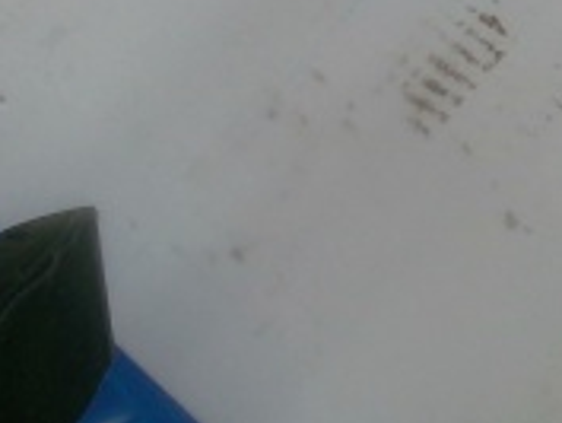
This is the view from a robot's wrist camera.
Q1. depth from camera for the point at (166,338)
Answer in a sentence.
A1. It's about 37.1 cm away.

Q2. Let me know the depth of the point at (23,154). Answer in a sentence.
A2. That's 38.4 cm.

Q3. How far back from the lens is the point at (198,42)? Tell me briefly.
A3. Somewhere near 37.3 cm.

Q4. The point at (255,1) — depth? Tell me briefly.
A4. Looks like 37.0 cm.

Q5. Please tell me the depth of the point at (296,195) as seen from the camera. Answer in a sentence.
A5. It's about 36.4 cm away.

